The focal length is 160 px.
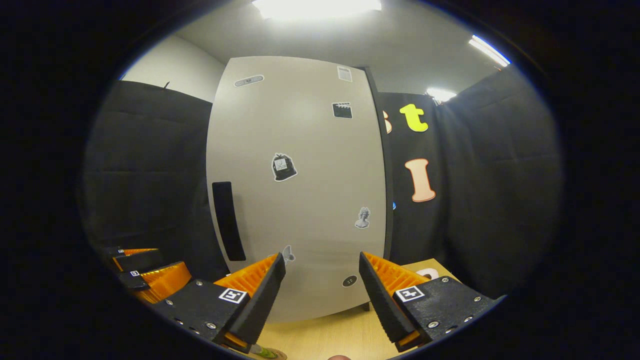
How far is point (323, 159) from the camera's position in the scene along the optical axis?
10.62 inches

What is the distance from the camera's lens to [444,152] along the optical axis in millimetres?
875

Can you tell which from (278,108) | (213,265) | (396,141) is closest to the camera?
(278,108)

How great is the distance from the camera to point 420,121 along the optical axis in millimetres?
968

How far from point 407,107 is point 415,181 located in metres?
0.71

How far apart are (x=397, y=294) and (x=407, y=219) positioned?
0.90 meters

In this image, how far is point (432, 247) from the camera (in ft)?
2.53

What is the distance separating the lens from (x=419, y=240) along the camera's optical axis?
78.8cm

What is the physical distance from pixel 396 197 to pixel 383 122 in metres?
0.64

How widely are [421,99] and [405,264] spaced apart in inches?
58.30

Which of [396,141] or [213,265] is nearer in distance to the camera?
[213,265]

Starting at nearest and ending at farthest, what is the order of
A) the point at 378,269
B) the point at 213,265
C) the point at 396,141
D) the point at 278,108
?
1. the point at 378,269
2. the point at 278,108
3. the point at 213,265
4. the point at 396,141

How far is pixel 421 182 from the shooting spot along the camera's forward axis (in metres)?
0.86

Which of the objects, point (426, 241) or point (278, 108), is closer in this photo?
point (278, 108)

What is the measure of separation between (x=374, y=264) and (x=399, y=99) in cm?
142.8

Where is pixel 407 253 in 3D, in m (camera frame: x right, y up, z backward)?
(0.522, -0.475, -0.780)

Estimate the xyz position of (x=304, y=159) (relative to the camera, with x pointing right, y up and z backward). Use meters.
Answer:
(-0.026, 0.045, -0.253)

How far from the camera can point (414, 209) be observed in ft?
2.71

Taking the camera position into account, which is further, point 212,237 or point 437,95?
point 437,95

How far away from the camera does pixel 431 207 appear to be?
2.681 ft

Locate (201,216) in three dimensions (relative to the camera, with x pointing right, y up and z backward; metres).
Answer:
(-0.653, -0.205, -0.684)

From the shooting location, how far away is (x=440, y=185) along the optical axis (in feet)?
2.73

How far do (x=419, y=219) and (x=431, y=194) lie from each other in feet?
0.64
